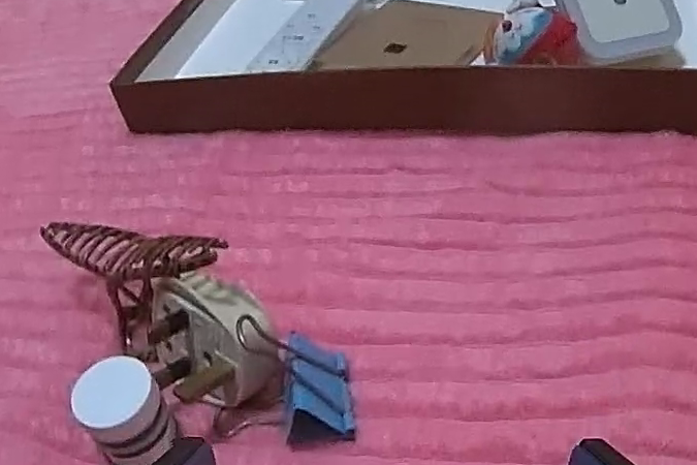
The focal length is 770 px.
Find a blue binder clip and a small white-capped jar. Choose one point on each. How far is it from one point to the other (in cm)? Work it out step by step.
Blue binder clip: pixel (320, 388), depth ≈ 26.3 cm
Small white-capped jar: pixel (122, 411), depth ≈ 24.4 cm
Gap across the image ≈ 6.6 cm
Depth gap = 26.3 − 24.4 = 1.9 cm
Total distance = √(gap across the image² + depth gap²) = √(6.6² + 1.9²) = 6.9 cm
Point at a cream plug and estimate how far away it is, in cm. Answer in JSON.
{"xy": [210, 339], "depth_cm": 27.0}
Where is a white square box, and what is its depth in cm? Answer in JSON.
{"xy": [618, 5], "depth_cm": 39.4}
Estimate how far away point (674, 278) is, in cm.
29.3
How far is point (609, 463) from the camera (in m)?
0.120
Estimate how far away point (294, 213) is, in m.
0.359
